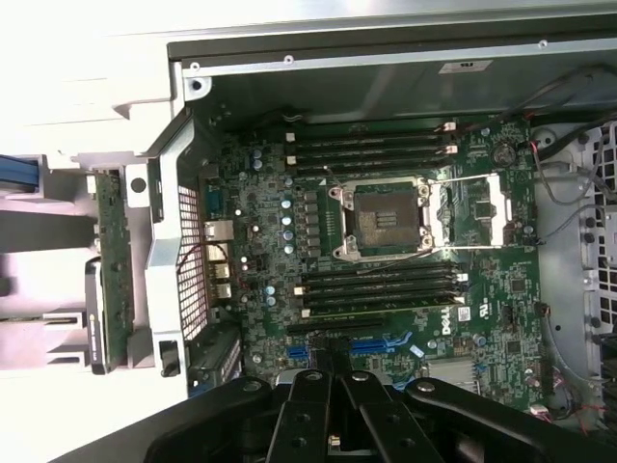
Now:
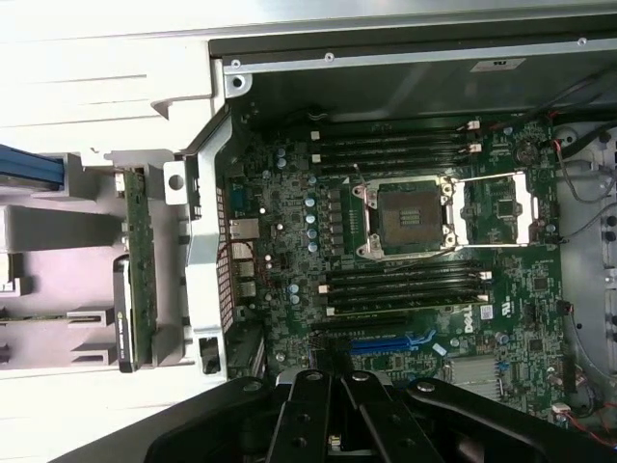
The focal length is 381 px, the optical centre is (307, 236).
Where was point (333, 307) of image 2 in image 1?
[308, 308]
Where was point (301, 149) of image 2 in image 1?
[277, 151]
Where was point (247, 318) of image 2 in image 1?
[222, 320]
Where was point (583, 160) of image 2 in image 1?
[562, 162]
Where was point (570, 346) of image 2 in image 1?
[547, 348]
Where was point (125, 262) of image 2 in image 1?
[97, 264]
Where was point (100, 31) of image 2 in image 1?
[78, 32]
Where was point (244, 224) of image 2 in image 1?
[218, 226]
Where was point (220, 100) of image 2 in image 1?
[179, 103]
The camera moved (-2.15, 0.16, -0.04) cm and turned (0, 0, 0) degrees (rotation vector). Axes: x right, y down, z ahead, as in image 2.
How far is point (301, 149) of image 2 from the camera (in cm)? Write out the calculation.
Match in image 1: (277, 151)
Lens distortion: small
With the camera's turn undone = (277, 151) rotated by (0, 0, 0) degrees = (277, 151)
Parallax in x = 277 - 301 = -24 px
Pixels from centre = 277 - 307 = -30 px
Depth = (focal length · move right - pixels from centre · move ahead) / parallax = (381 · (-2.15) - (-30) · (-0.04)) / (-24) = (-819.15 - 1.2) / (-24) = -820.35 / (-24) = 34.2 cm
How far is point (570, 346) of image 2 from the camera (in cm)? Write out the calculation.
Match in image 1: (547, 348)
Lens distortion: small
With the camera's turn undone = (547, 348) rotated by (0, 0, 0) degrees = (547, 348)
Parallax in x = 547 - 570 = -23 px
Pixels from centre = 547 - 307 = 240 px
Depth = (focal length · move right - pixels from centre · move ahead) / parallax = (381 · (-2.15) - 240 · (-0.04)) / (-23) = (-819.15 - (-9.6)) / (-23) = -809.55 / (-23) = 35.2 cm
